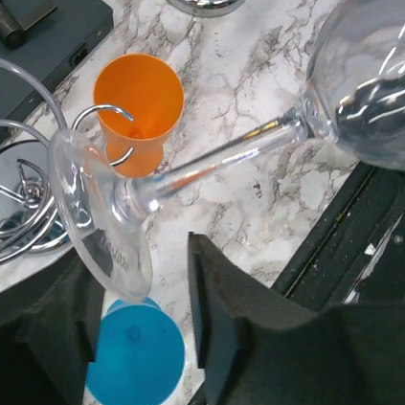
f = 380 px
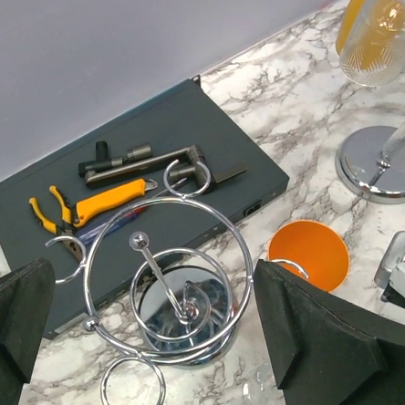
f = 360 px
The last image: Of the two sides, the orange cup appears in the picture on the right.
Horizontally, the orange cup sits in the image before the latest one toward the left.
